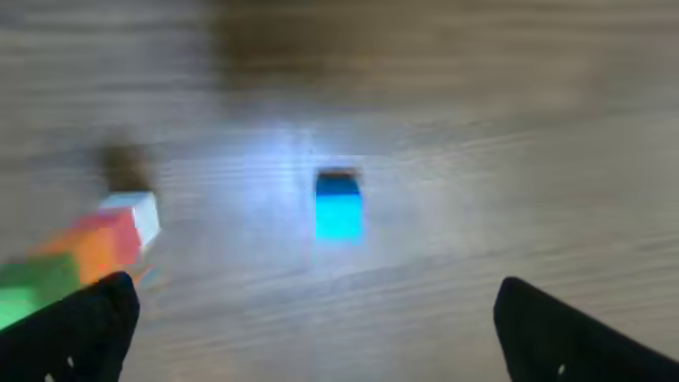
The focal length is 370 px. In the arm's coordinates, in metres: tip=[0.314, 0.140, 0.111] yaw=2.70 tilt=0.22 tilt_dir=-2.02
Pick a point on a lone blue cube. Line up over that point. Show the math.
Lone blue cube: pixel (339, 208)
Spot straight below the gripper: (317, 172)
Gap right in the image ≈ 0.012 m
Gap up in the image ≈ -0.013 m
Image right, in the arm's axes = (cos(yaw), sin(yaw)) = (cos(2.70), sin(2.70)) = (-0.904, 0.427)
Image up, in the arm's axes = (-sin(yaw), cos(yaw)) = (-0.427, -0.904)
Move = gap right × image right + gap up × image up = 0.012 × (-0.904, 0.427) + (-0.013) × (-0.427, -0.904) = (-0.005, 0.017) m
Goal = tip + move = (0.314, 0.140) + (-0.005, 0.017) = (0.309, 0.157) m
Distance to move = √((-0.005)² + 0.017²) = 0.018 m
Lined up to begin with (within 0.02 m)? 0.018 < 0.02, so yes
